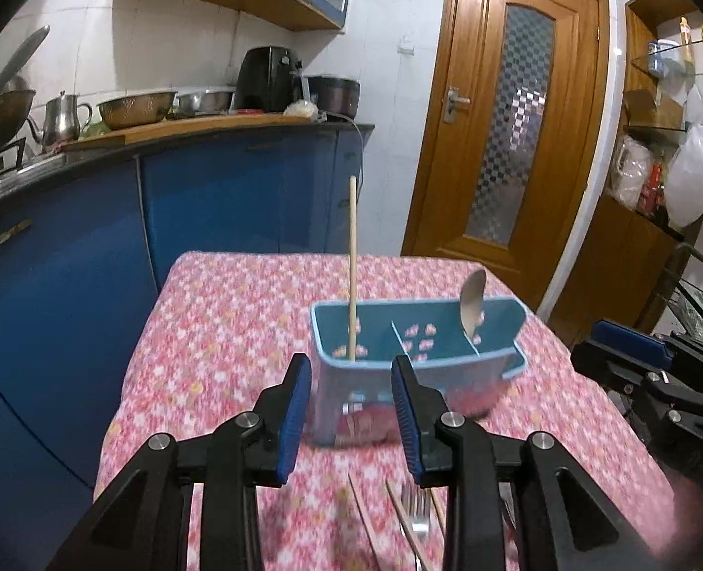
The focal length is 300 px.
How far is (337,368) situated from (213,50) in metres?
1.32

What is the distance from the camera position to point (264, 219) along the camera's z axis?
0.82m

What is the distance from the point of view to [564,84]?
3.067 ft

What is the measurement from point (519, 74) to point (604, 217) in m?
0.78

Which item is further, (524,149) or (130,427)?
(524,149)

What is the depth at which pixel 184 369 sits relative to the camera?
0.867 ft

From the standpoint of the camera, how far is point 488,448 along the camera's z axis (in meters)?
0.07

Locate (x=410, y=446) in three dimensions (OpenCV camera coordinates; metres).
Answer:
(0.017, 0.046, 0.076)

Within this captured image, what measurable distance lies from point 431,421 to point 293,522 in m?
0.17

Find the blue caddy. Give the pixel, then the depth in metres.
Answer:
(456,382), 0.203 metres

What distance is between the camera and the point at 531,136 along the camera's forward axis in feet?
3.76

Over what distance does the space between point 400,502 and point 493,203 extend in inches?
58.52

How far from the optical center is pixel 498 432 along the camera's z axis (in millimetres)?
250

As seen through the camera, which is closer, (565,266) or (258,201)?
(258,201)

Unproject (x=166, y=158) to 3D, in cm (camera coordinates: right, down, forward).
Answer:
(-32.8, -22.6, 43.2)

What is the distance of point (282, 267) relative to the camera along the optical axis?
467 millimetres

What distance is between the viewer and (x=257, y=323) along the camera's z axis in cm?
34.9

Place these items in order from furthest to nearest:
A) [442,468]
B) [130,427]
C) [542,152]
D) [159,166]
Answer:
1. [542,152]
2. [159,166]
3. [130,427]
4. [442,468]
